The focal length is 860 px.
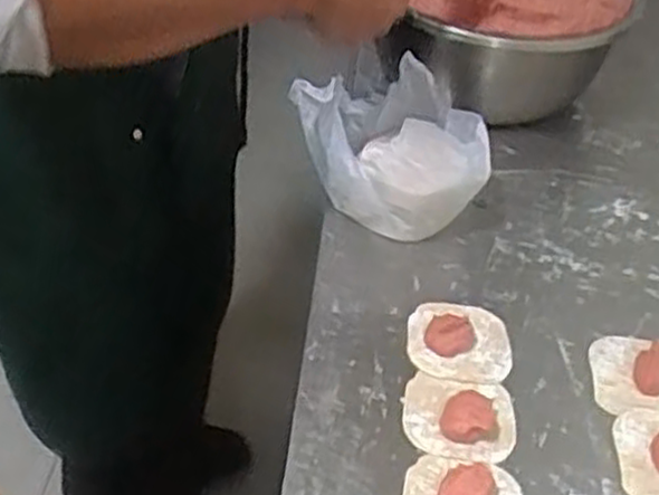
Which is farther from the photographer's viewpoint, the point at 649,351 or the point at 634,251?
the point at 634,251

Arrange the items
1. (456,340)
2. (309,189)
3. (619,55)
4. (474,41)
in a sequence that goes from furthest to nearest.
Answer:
1. (309,189)
2. (619,55)
3. (474,41)
4. (456,340)

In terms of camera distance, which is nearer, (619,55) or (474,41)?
(474,41)

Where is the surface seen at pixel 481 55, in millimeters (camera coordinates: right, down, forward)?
(141, -178, 790)

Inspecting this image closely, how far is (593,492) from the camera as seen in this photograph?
561 mm

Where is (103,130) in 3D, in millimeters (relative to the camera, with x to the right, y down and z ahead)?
(-191, -99, 730)

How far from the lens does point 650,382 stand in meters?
0.622

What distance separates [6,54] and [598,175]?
0.533 metres

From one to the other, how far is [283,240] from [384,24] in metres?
1.310

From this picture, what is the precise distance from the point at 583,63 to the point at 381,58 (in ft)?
0.743

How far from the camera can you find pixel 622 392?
62.2 cm

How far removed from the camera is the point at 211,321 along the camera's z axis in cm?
134.1

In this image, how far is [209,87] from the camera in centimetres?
102.6

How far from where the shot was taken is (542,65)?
2.537 feet

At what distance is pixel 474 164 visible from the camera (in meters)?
0.717

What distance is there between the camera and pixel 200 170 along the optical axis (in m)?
1.175

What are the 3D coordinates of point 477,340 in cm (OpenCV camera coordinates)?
(11.4, 7.1, 65.7)

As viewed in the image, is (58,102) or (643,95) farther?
(643,95)

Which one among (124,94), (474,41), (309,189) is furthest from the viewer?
(309,189)

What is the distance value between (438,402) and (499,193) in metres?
0.246

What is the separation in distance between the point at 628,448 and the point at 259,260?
1.464 m

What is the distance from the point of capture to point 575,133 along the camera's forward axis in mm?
874

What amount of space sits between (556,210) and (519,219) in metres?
0.039
